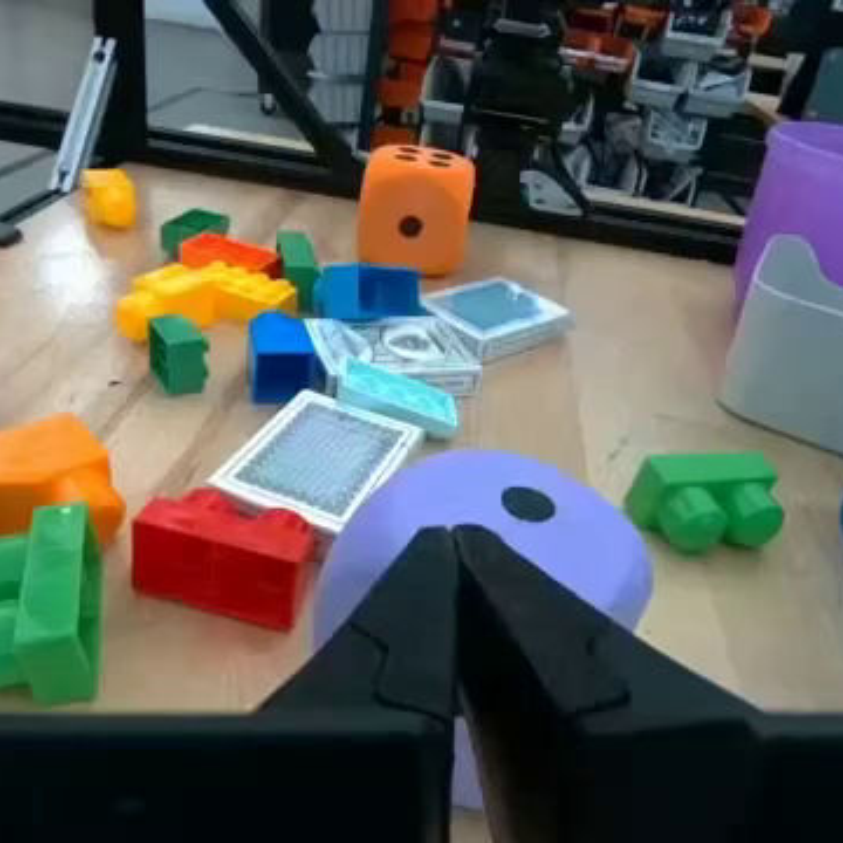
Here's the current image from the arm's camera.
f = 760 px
The sideways correction needed to align the end effector with the small green brick at (701, 499) is 5.3 inches right.
Measured along the approach axis, the fingertips are short of the small green brick at (701, 499) by 8.1 inches.
